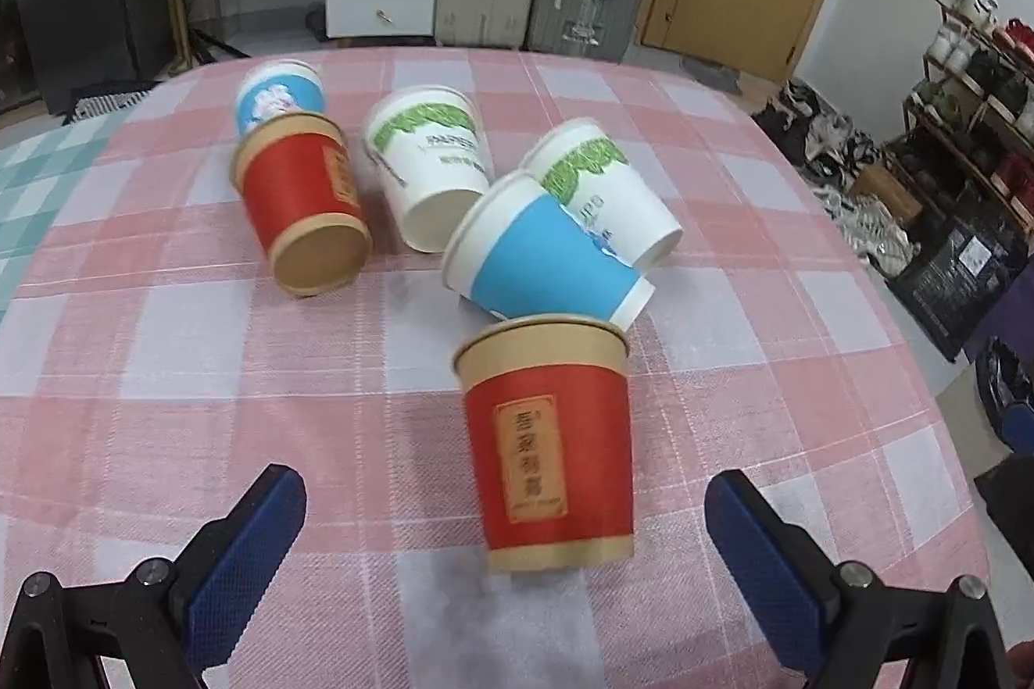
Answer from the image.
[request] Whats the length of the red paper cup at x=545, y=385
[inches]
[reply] Approximately 3.3 in.
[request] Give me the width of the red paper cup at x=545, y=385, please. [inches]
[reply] Approximately 2.2 in.
